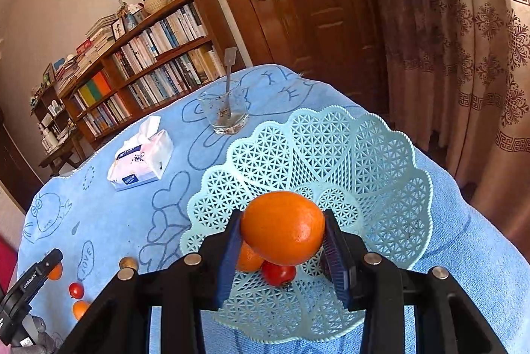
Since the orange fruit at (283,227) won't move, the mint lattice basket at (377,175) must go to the left in the image to meet it.
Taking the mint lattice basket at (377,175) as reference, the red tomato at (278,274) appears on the left side in the photo.
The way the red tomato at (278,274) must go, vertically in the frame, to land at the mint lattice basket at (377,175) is up.
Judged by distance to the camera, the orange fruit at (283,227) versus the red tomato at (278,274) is closer.
